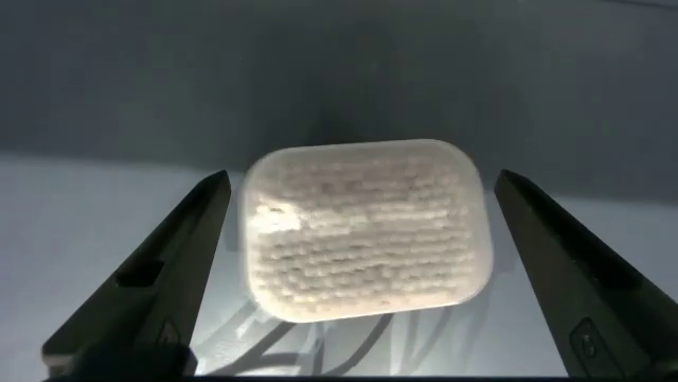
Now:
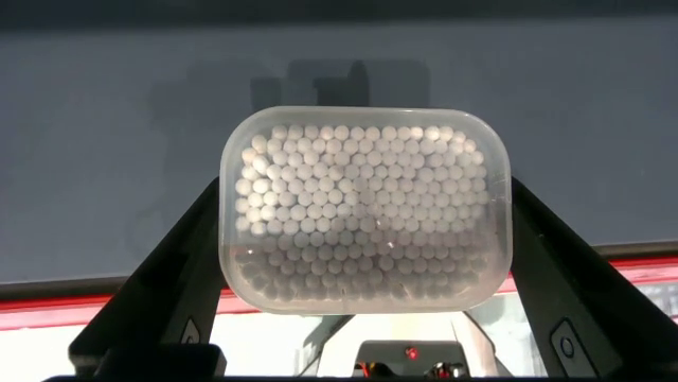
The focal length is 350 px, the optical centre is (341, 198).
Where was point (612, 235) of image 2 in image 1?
out of view
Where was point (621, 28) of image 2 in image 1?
[605, 211]
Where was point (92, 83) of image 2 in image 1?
[109, 215]
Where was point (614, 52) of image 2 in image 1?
[598, 234]
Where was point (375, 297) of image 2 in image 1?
moved
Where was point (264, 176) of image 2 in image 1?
moved
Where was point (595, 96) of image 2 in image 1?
hidden
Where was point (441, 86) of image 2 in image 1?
hidden
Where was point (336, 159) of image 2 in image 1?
moved
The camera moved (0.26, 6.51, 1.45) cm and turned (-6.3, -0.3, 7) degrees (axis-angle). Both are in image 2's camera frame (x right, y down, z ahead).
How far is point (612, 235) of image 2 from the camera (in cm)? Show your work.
Same point in image 1: out of view, so can't triangulate
Depth by eye ≈ 18.8 cm
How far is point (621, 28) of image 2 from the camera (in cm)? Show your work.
Same point in image 1: (605, 211)
Lens distortion: small
Corrected for the turn = (605, 211) rotated by (6.3, 0.3, -7) degrees = (607, 140)
Parallax in y = 140 - 28 = 112 px
Pixels from centre = 140 - 198 = -58 px
Depth = (focal length × move down - pixels from centre × move ahead) / parallax = (350 × 6.51 - (-58) × 1.45) / 112 = (2278.5 - (-84.1)) / 112 = 2362.6 / 112 = 21.1 cm
